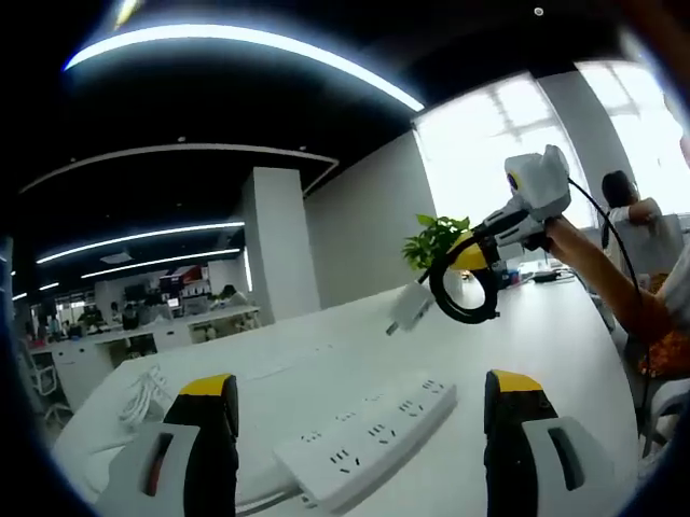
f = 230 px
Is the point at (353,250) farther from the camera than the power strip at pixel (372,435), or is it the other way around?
the point at (353,250)

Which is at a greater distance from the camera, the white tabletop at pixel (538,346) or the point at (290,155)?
the point at (290,155)

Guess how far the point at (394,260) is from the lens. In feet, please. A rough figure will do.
9 feet

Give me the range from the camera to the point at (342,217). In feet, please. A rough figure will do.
11 feet

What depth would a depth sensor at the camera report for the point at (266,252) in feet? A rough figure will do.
8 feet

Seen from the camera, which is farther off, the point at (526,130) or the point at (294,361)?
the point at (526,130)

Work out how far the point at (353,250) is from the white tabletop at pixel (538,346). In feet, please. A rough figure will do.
10 feet

